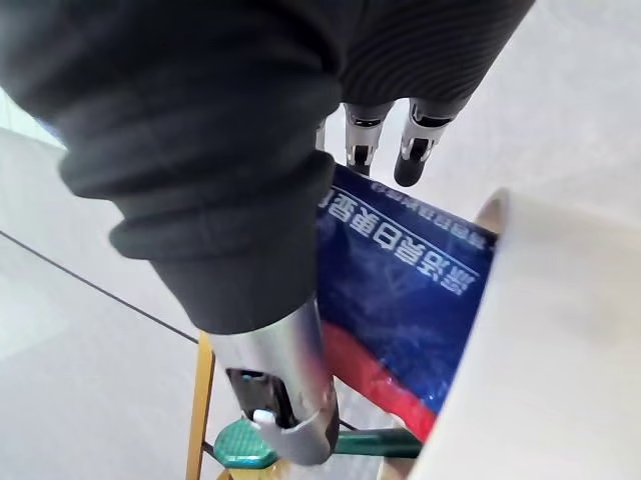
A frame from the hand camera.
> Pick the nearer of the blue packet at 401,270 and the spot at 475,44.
the spot at 475,44
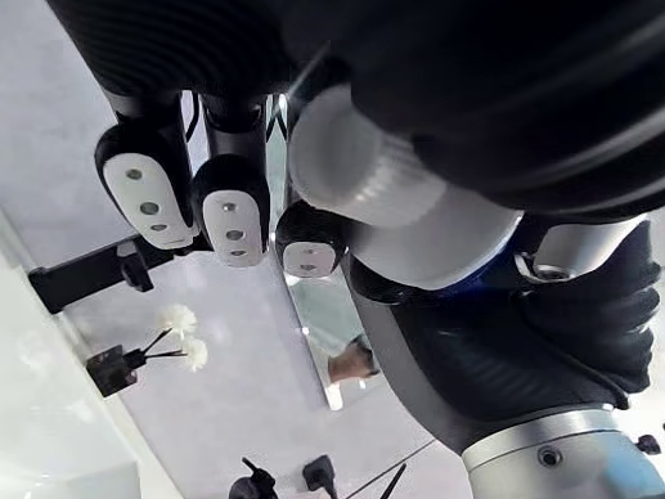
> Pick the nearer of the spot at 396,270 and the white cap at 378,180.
the white cap at 378,180
